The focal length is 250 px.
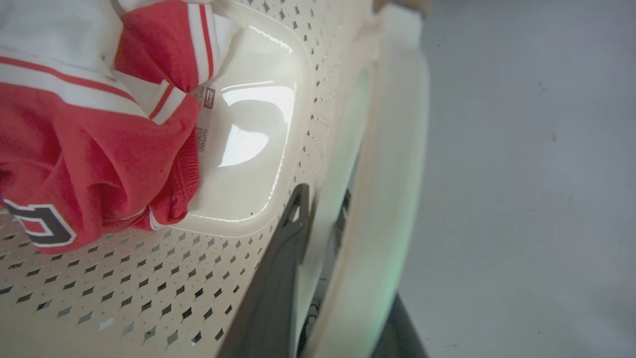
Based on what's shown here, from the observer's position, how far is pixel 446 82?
1.287ft

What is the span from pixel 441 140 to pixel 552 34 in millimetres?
251

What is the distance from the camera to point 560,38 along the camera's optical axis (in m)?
0.38

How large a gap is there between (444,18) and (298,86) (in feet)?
0.98

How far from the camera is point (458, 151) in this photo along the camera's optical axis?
1.377ft

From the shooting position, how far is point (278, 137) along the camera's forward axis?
24.7 centimetres

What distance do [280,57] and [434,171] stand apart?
330 millimetres

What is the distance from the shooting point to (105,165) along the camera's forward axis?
0.472 ft

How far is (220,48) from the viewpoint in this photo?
0.20 metres

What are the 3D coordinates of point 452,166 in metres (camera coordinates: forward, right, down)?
(0.426, 0.240, -0.019)

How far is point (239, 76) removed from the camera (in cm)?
23.1

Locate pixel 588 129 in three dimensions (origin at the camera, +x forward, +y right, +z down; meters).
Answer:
(0.425, 0.503, -0.089)

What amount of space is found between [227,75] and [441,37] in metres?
0.34

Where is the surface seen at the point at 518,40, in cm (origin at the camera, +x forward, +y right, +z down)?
(38.0, 32.8, -22.2)

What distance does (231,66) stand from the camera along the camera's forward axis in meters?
0.23

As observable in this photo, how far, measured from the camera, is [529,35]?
1.243 feet
